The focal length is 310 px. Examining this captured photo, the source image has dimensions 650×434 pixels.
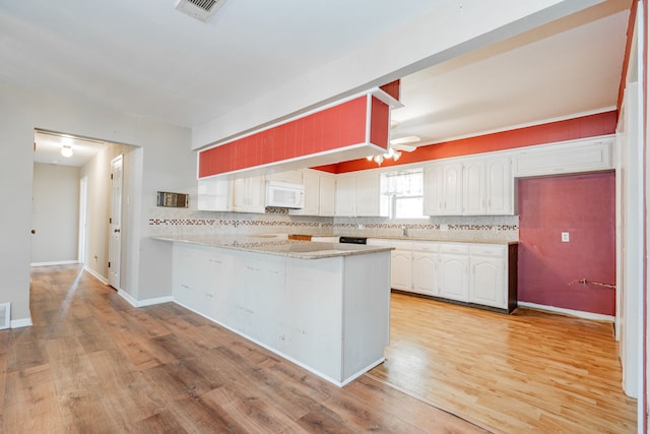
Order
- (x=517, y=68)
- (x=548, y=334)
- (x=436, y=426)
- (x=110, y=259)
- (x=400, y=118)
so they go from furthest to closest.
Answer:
(x=110, y=259) > (x=400, y=118) > (x=548, y=334) > (x=517, y=68) > (x=436, y=426)

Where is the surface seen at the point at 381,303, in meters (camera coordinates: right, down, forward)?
(0.48, 0.73, 2.59)

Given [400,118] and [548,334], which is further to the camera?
[400,118]

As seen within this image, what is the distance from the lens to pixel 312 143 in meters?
2.73

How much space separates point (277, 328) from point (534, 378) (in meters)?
2.03

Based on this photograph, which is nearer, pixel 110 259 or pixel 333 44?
pixel 333 44

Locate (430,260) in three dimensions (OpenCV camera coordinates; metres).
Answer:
(1.58, 0.66, 4.60)

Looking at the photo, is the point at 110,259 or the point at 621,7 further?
the point at 110,259

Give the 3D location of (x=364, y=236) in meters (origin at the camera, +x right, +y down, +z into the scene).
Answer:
(0.77, 0.38, 6.03)

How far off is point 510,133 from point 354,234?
3263 mm

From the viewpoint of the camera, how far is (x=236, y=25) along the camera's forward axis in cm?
213

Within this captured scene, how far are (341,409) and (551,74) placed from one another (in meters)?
3.30

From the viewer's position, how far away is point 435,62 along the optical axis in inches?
78.0

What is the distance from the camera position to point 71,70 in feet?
9.21

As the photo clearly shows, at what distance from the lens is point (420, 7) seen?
73.9 inches

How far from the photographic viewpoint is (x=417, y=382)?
221cm

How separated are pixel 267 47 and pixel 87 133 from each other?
8.69 ft

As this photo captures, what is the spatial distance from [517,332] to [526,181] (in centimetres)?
220

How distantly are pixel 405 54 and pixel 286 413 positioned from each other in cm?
238

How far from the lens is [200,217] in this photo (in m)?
4.56

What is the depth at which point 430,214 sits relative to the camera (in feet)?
16.3

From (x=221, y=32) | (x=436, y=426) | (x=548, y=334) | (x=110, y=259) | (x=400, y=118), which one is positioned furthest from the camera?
(x=110, y=259)

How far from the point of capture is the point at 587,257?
3887mm
